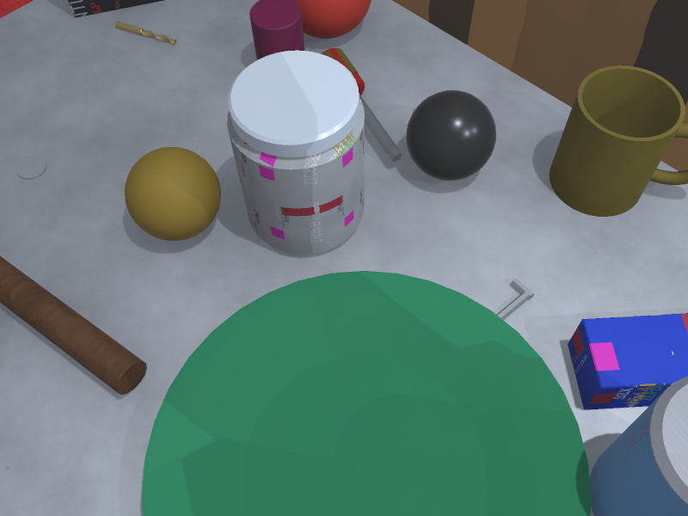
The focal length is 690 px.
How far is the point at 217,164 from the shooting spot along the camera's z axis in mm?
549

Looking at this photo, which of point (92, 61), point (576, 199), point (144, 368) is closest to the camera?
point (144, 368)

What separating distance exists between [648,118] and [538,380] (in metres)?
0.22

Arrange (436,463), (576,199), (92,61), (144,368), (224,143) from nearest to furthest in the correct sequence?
(436,463)
(144,368)
(576,199)
(224,143)
(92,61)

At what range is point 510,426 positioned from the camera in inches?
16.51

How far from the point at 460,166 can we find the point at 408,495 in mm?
229

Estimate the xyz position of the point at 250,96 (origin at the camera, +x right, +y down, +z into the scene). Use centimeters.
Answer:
(-5.7, -9.8, 42.0)

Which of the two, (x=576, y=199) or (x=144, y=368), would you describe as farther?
(x=576, y=199)

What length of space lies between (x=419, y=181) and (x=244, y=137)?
17.1 cm

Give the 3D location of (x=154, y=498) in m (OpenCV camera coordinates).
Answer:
(-0.107, 0.136, 0.389)

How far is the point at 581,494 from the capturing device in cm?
38.5

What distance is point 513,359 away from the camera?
0.43m

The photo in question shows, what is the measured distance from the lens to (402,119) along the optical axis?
57.0 centimetres

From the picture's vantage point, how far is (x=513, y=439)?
0.42 m

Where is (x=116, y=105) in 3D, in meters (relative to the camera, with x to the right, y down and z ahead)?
(-0.194, -0.130, 0.586)

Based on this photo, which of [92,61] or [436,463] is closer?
[436,463]

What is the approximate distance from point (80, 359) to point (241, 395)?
0.11 m

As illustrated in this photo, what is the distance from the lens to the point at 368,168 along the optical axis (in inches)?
21.38

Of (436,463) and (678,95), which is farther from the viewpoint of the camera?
(678,95)

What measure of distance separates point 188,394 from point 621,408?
0.27 metres

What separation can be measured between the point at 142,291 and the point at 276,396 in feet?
0.42

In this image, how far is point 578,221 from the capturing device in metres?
0.51

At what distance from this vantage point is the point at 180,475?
15.80 inches
